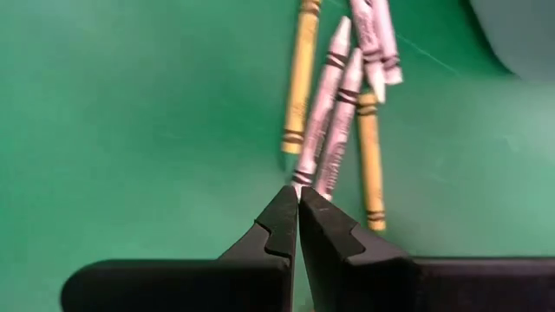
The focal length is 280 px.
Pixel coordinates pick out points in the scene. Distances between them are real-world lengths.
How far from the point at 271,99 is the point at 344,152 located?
0.163ft

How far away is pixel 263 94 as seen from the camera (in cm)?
14.2

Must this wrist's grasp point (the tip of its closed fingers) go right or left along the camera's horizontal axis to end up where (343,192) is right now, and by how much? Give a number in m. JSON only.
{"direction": "right", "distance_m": 0.029}

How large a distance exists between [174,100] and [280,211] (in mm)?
84

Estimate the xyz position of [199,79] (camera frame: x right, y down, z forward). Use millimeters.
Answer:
(-36, -36, 135)

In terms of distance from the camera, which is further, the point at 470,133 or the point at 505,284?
the point at 470,133

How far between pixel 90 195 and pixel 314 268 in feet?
0.387

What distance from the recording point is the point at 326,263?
0.073 metres

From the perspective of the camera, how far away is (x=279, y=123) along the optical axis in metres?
0.146

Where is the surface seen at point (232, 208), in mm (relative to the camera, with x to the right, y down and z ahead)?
(-22, 29, 152)

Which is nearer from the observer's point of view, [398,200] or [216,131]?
[216,131]

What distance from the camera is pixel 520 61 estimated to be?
0.453ft

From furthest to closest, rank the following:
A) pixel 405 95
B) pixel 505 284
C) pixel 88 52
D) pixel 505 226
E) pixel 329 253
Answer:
pixel 505 226 → pixel 405 95 → pixel 88 52 → pixel 329 253 → pixel 505 284

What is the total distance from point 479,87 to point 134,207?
0.657 feet

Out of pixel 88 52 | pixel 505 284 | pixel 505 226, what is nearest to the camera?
pixel 505 284

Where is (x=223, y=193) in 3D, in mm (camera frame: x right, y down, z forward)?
(-27, 20, 150)

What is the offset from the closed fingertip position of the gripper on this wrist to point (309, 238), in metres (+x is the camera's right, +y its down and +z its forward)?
(0.000, 0.008, -0.021)

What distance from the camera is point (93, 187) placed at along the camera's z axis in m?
0.139

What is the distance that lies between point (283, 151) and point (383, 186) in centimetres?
6.4

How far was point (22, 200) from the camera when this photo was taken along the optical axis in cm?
13.5

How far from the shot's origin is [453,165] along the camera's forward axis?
0.549 ft

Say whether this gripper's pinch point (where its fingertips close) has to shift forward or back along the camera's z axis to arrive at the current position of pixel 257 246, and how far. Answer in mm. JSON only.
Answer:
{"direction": "back", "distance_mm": 47}

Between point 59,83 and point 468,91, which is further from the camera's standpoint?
point 468,91

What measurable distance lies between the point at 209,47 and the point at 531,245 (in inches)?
9.52

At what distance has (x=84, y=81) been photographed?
0.128 meters

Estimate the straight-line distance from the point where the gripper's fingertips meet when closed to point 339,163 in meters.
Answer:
0.054

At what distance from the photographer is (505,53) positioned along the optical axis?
14.2 cm
